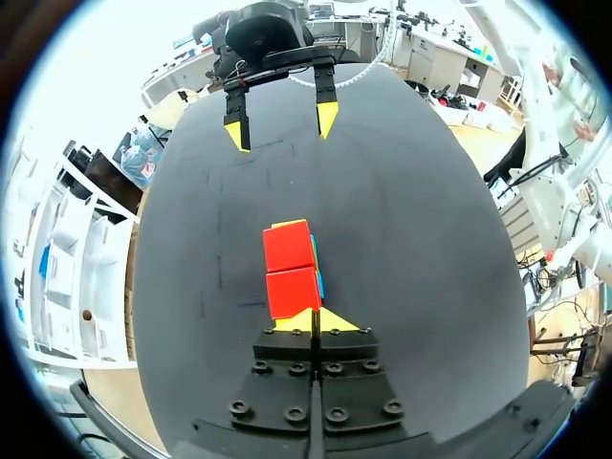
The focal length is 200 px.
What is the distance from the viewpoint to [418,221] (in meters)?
0.253

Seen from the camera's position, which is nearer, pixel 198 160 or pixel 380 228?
pixel 380 228

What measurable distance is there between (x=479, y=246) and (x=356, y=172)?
22.5cm

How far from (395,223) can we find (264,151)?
249 millimetres

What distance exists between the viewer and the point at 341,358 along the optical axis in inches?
2.61

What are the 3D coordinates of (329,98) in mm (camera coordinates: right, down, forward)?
(14, -136, 169)

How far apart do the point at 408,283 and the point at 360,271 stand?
0.064 metres

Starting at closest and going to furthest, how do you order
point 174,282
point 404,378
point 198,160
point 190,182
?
point 404,378 → point 174,282 → point 190,182 → point 198,160

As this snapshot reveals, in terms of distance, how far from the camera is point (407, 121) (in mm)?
336

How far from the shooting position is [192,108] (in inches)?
18.29

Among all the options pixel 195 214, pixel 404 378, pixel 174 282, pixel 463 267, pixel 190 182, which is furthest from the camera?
pixel 190 182

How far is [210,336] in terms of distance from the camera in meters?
0.217

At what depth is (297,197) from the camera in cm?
28.4

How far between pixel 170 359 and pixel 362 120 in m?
0.535

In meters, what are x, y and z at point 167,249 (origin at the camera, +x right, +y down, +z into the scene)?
(-0.248, 0.026, 0.273)

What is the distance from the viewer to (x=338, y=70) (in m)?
0.453

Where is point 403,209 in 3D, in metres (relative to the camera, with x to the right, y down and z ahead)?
(0.123, -0.033, 0.262)

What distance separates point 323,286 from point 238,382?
0.171 meters

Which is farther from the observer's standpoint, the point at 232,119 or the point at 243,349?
the point at 243,349

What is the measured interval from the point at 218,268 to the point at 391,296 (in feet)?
0.750

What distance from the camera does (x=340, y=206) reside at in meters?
0.272

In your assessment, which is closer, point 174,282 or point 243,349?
point 243,349

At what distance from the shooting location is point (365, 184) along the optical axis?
0.283 m
